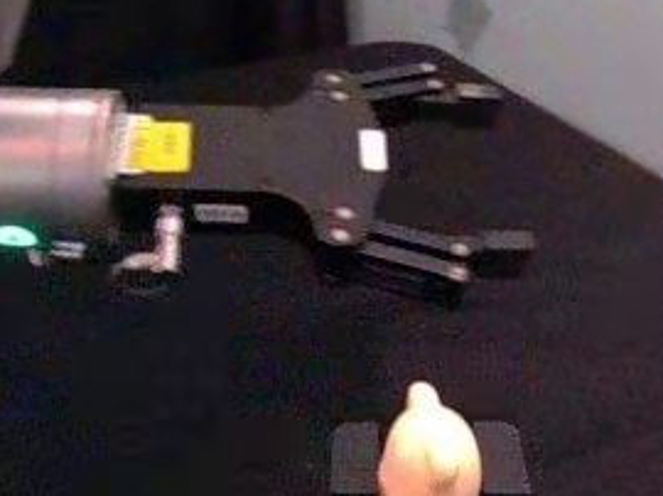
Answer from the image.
- Depth check: which is nearer the camera, the beige handle at (423, 480) or the spot at (335, 386)?
- The beige handle at (423, 480), by the look of it.
- Distance from the beige handle at (423, 480) to the spot at (175, 138), in centimeters? Roughly is fine.
- They're about 24 cm apart.
- Guess how far the spot at (553, 317) is from the lens. (Unit: centimeters) Roughly is fine.
- The camera is 49 cm from the spot at (553, 317).
- What depth does the camera see the spot at (607, 278) at, in centimeters? Roughly is fine.
- About 52 cm from the camera.
- Who's closer to the camera, the spot at (413, 45) or the spot at (175, 138)?
- The spot at (175, 138) is the nearer one.
